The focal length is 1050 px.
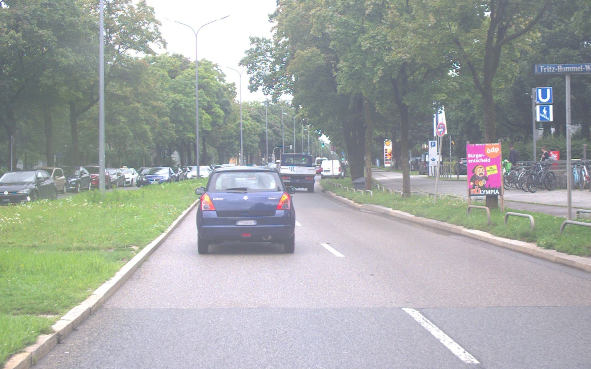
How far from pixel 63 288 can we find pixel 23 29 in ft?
165

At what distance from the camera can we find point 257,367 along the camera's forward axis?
795 centimetres

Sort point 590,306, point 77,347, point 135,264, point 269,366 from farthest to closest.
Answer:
point 135,264, point 590,306, point 77,347, point 269,366

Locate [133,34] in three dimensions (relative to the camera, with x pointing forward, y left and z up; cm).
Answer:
(7856, 1190, 1082)

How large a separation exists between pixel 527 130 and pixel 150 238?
209ft

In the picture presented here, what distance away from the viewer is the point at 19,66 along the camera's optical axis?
59868 millimetres

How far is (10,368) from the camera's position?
7.24 metres

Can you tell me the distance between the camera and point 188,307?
11299mm

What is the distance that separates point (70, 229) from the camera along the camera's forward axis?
837 inches

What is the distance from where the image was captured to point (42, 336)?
8.33 m

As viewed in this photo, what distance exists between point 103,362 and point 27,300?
120 inches

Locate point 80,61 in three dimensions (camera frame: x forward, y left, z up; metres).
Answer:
(59.09, 11.92, 6.63)

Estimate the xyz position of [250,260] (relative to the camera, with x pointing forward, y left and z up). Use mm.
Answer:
(16961, 687, -1270)

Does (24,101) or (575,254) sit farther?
(24,101)

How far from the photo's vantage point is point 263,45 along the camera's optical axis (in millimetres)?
61483

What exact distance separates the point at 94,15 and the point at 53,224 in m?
42.8

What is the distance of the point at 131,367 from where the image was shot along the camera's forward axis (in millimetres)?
7897

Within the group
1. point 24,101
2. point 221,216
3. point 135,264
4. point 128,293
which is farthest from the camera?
point 24,101

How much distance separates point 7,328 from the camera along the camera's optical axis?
8200mm

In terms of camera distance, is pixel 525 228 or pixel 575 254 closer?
pixel 575 254

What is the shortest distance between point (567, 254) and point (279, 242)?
15.1 feet

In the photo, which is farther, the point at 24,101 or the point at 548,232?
the point at 24,101

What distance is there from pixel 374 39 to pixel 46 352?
1046 inches
